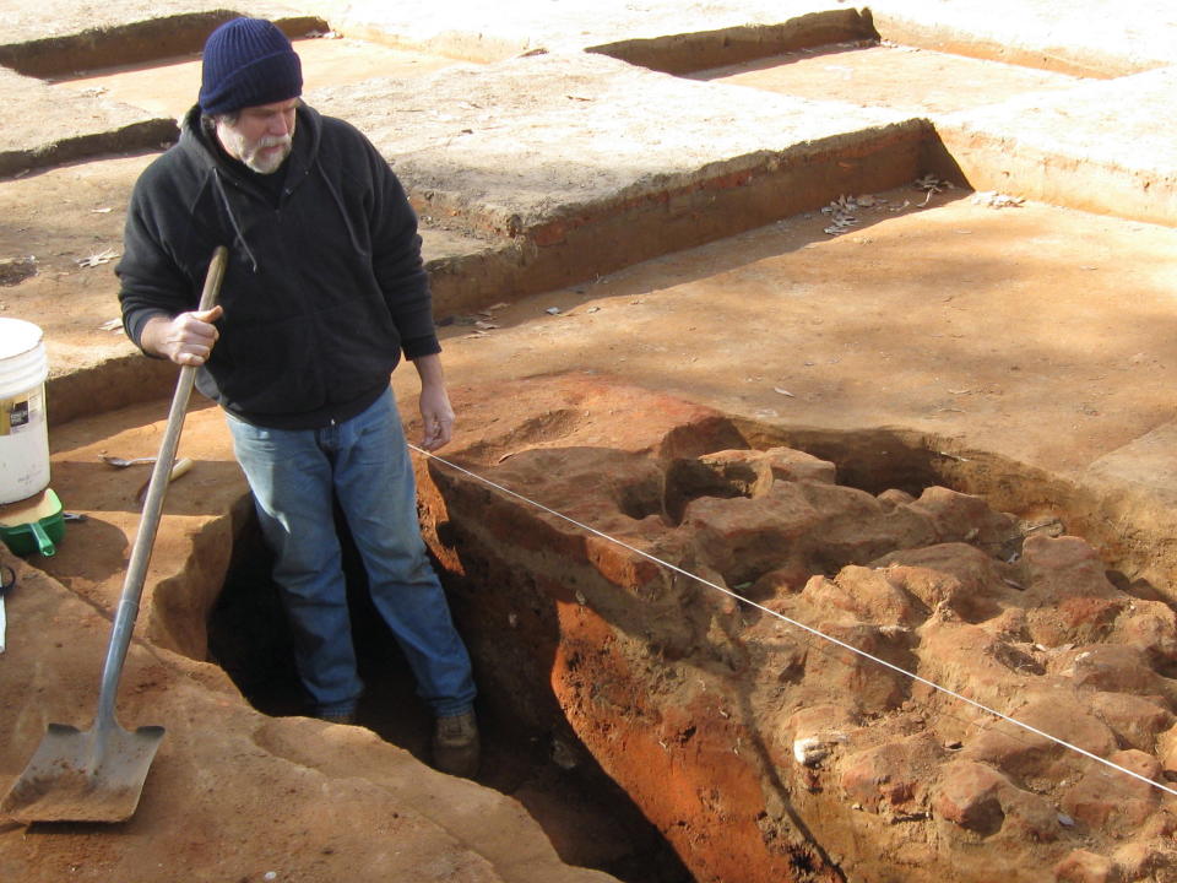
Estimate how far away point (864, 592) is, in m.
3.545
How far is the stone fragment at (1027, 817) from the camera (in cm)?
280.9
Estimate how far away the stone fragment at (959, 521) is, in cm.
400.8
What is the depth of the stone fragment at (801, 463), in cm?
412.9
